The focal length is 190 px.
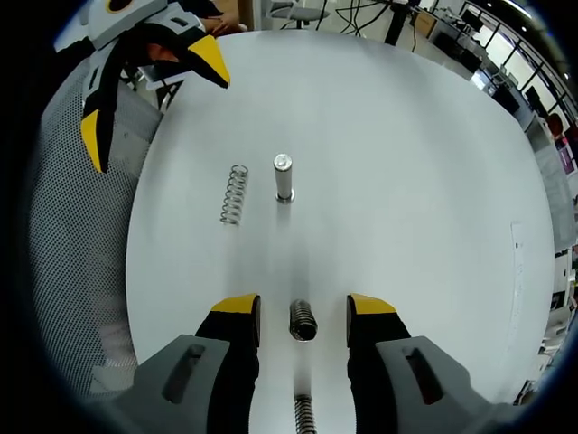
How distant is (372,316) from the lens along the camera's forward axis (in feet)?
0.249

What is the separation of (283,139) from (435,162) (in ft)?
0.628

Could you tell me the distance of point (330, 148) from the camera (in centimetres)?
18.6

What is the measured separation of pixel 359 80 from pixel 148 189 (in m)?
0.323

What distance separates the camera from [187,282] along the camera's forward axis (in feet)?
0.474

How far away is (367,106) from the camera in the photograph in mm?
209

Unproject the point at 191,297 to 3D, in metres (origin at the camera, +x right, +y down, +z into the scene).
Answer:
(-0.093, 0.074, 0.141)

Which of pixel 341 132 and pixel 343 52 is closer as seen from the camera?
pixel 341 132

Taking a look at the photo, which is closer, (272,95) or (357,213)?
(357,213)

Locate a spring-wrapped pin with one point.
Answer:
(302, 320)

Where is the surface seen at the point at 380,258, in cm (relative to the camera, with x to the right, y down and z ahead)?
(7.5, 3.9, 15.6)

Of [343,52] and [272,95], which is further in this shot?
[343,52]

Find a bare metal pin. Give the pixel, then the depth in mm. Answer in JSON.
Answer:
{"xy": [283, 177], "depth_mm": 123}

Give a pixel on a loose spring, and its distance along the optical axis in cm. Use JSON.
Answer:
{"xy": [233, 193], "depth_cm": 16.9}

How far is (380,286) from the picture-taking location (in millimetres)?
149

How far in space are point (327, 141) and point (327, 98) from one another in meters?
0.075

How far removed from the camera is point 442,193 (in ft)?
0.584

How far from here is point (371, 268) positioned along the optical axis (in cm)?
15.4

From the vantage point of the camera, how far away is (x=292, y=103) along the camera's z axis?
20.4 centimetres

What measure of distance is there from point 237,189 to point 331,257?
104mm
